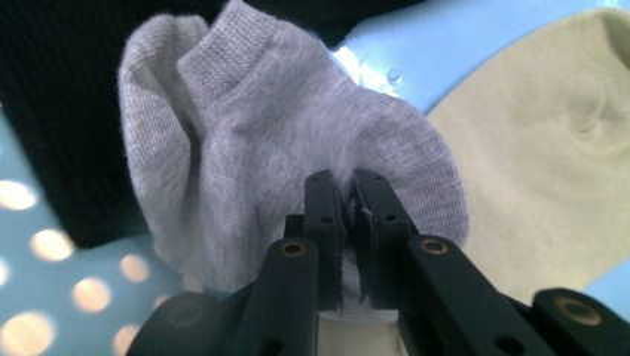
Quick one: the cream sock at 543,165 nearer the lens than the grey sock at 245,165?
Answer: no
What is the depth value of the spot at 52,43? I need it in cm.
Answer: 9.7 cm
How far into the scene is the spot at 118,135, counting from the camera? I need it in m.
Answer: 0.094 m
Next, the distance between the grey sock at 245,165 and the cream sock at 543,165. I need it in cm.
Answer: 10.0 cm
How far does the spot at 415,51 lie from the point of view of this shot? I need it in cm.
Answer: 11.7 cm
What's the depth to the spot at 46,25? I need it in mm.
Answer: 98 mm
